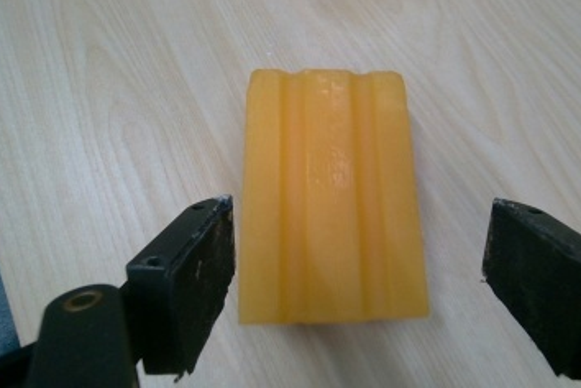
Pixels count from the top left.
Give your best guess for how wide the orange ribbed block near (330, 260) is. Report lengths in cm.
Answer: 6.9 centimetres
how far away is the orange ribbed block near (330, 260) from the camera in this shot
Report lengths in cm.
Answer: Roughly 13.6 centimetres.
